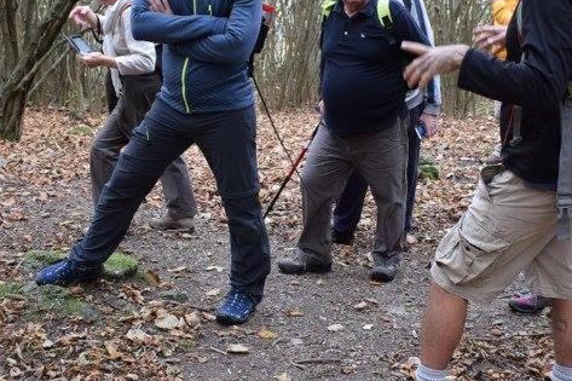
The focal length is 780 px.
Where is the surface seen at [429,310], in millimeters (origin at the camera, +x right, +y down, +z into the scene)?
(563, 466, 3041)

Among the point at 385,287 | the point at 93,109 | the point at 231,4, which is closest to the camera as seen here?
the point at 231,4

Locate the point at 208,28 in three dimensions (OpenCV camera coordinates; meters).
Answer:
(-0.37, -0.78, 3.72)

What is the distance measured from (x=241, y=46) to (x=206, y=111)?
368mm

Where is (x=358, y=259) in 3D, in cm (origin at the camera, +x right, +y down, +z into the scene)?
(50, 47, 531)

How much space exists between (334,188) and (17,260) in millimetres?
2013

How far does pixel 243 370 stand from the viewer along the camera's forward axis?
3.73 metres

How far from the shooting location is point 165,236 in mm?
5523

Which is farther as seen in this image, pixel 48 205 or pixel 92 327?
pixel 48 205

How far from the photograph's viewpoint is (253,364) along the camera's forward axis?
3796mm

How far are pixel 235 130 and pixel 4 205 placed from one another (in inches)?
116

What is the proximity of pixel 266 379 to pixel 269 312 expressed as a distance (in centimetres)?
74

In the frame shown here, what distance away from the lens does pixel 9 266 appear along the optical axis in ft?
15.6

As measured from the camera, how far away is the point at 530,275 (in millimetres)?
3157

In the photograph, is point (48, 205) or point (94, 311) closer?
point (94, 311)

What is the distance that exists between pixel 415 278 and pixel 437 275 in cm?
200

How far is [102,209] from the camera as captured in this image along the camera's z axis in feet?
13.5

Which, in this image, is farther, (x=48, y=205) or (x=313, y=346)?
(x=48, y=205)

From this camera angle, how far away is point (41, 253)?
4.74 metres

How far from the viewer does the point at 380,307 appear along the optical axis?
4.52 metres

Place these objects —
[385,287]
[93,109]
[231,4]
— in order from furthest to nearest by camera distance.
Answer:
[93,109] → [385,287] → [231,4]

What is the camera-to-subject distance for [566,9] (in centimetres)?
251

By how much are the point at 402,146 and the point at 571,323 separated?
1.87 meters
